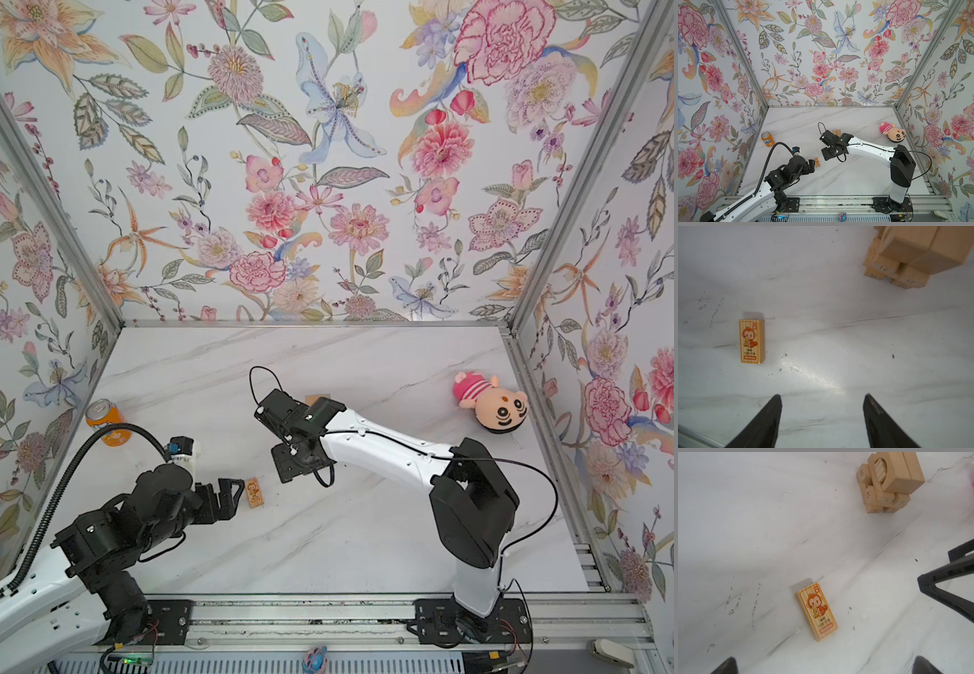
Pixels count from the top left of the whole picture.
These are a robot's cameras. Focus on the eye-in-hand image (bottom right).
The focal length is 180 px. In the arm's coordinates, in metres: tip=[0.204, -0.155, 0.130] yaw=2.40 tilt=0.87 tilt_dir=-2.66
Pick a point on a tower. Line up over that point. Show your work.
Tower: at (890, 476)
Going straight down, the gripper lands at: (784, 650)
Gap right in the image: about 0.125 m
Gap up in the image: about 0.212 m
Image right, in the arm's axes = (cos(yaw), sin(yaw)) = (cos(2.40), sin(2.40)) = (-0.737, 0.675)
Image up, in the arm's axes = (-sin(yaw), cos(yaw)) = (-0.675, -0.737)
Move = gap right * image right + gap up * image up = 0.125 * (-0.737, 0.675) + 0.212 * (-0.675, -0.737) = (-0.235, -0.072) m
New position = tip + move = (0.204, -0.155) + (-0.235, -0.072) = (-0.031, -0.227) m
Length of the move = sqrt((-0.235)^2 + (-0.072)^2) = 0.246 m
Lined up before moving (within 0.02 m)? 0.246 >= 0.02, so no
